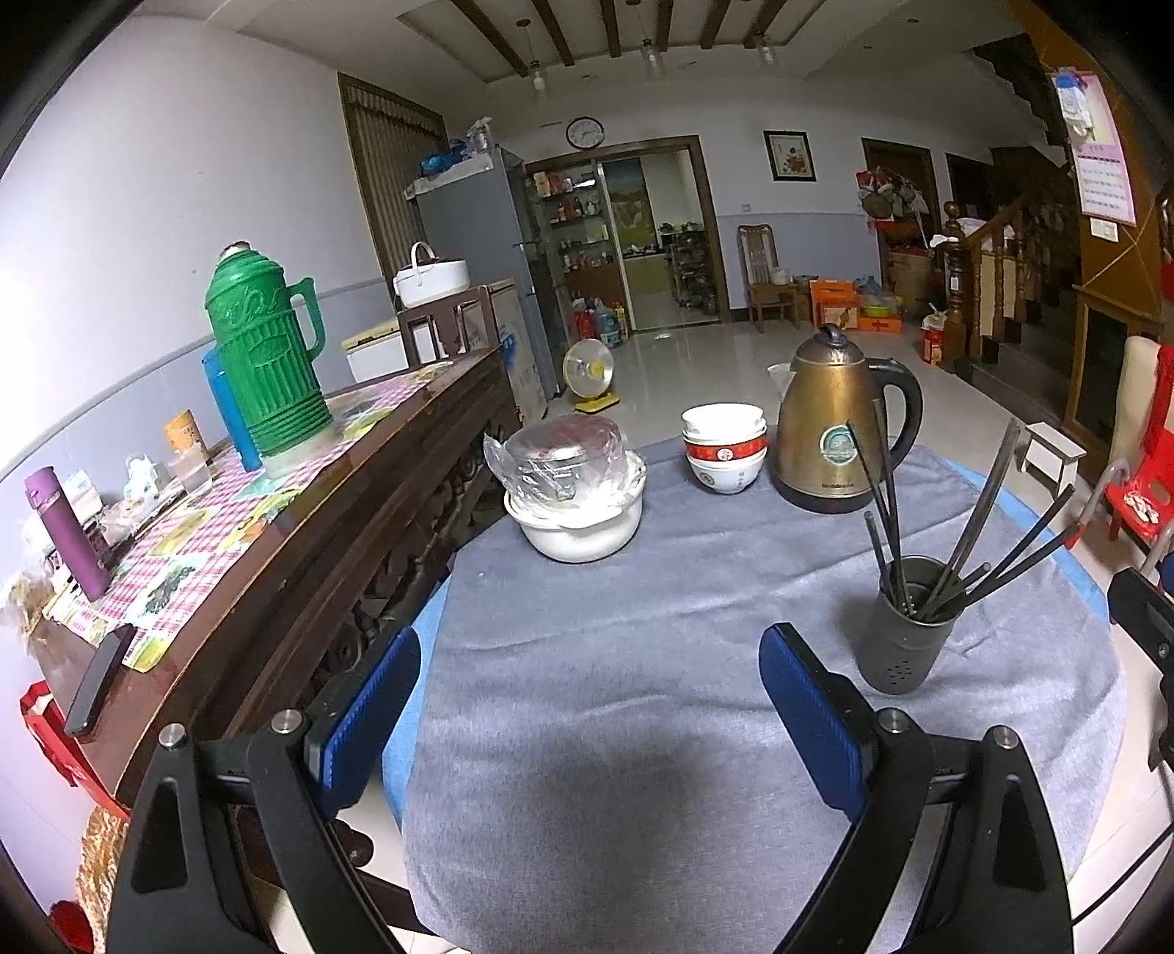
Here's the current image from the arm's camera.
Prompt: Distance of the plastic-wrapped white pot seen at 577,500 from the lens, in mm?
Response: 504 mm.

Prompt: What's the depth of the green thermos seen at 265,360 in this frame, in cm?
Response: 45.0 cm.

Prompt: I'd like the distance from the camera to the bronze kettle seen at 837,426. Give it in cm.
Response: 47.9 cm.

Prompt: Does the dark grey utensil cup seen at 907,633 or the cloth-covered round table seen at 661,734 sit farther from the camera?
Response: The cloth-covered round table.

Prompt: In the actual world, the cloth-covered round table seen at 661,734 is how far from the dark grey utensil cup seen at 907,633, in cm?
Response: 21.8 cm.

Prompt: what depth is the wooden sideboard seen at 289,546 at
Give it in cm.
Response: 35.3 cm.

